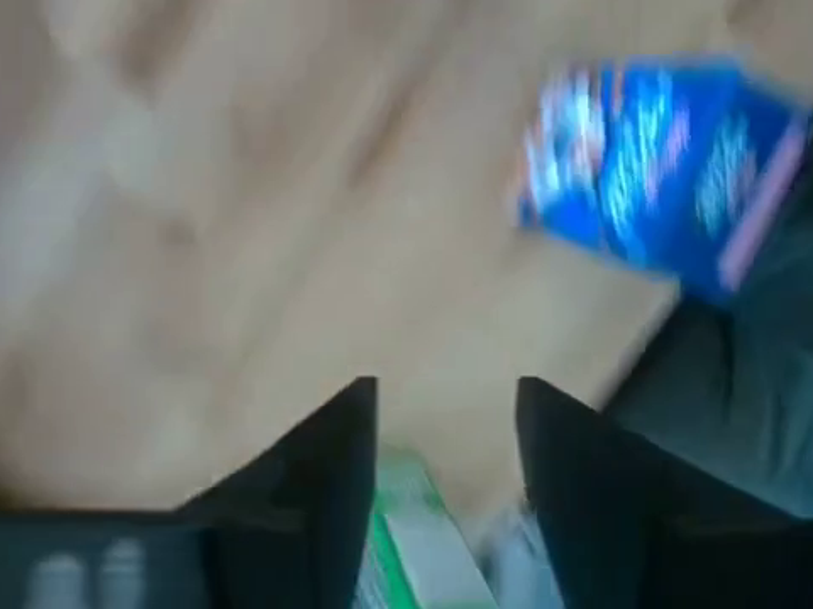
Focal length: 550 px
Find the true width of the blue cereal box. 2.8 inches
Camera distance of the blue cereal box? 7.5 inches
